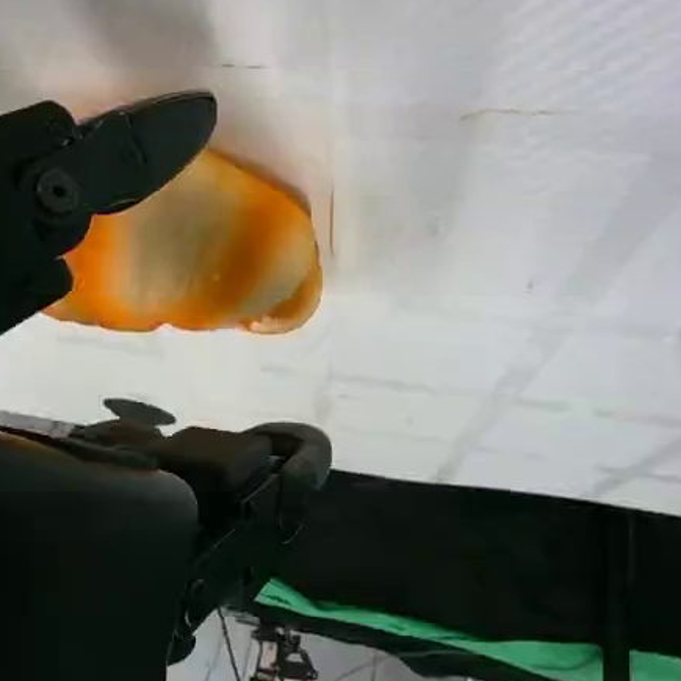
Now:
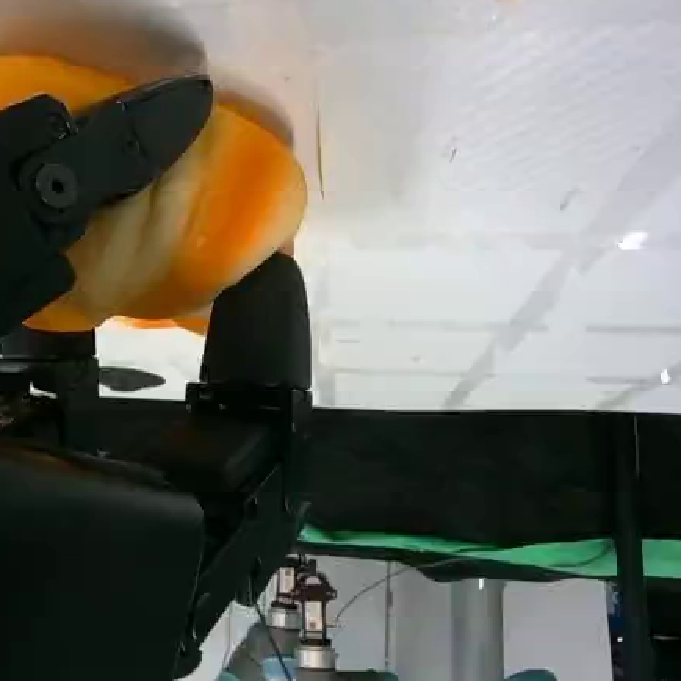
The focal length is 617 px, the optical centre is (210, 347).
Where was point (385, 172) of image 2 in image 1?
[386, 243]
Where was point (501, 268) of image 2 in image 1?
[484, 339]
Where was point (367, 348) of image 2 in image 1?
[365, 406]
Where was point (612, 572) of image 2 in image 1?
out of view
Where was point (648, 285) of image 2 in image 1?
[612, 370]
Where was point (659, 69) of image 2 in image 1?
[597, 184]
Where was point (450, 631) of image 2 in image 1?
out of view
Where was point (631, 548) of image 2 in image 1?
[619, 660]
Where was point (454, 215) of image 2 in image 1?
[443, 286]
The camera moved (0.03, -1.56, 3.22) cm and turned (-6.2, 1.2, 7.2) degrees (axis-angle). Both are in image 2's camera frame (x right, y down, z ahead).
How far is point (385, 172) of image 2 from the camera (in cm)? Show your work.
In image 1: (386, 243)
Lens distortion: small
With the camera's turn undone = (386, 243) rotated by (6.2, -1.2, -7.2) degrees = (358, 153)
Parallax in x = 358 - 385 = -27 px
Pixels from centre = 358 - 210 = 148 px
Depth = (focal length × move right - pixels from centre × move ahead) / parallax = (617 × 0.03 - 148 × 3.22) / (-27) = (18.51 - 476.56) / (-27) = -458.05 / (-27) = 17.0 cm
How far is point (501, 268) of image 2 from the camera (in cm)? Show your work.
In image 1: (484, 339)
Lens distortion: small
With the camera's turn undone = (484, 339) rotated by (6.2, -1.2, -7.2) degrees = (464, 239)
Parallax in x = 464 - 501 = -37 px
Pixels from centre = 464 - 210 = 254 px
Depth = (focal length × move right - pixels from centre × move ahead) / parallax = (617 × 0.03 - 254 × 3.22) / (-37) = (18.51 - 817.88) / (-37) = -799.37 / (-37) = 21.6 cm
